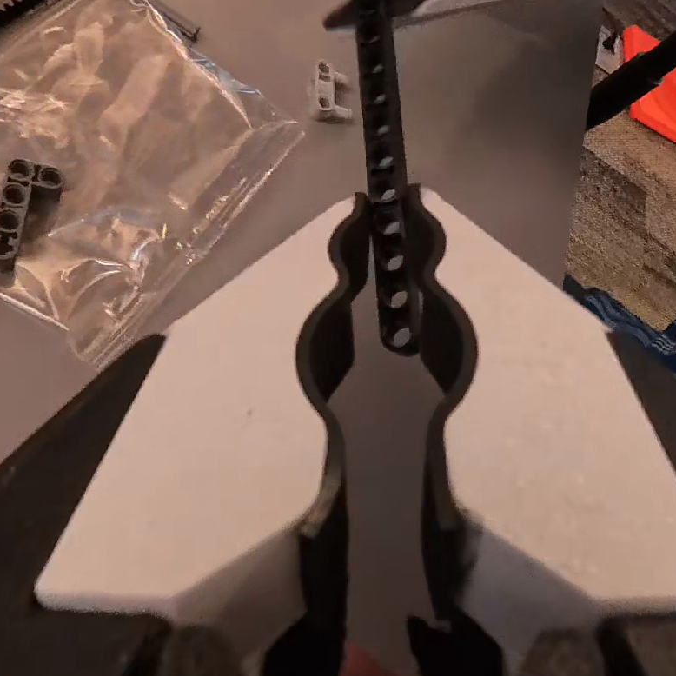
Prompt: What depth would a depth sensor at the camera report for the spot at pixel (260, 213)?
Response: 0.240 meters

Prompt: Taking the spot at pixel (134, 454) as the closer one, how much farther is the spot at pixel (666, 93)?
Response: 1.545 meters

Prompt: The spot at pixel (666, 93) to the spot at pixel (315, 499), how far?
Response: 1.871 meters

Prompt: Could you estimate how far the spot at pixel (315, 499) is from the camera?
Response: 0.075 meters

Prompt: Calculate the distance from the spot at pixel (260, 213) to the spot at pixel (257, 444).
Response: 0.170 meters

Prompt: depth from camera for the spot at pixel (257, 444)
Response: 0.081 meters

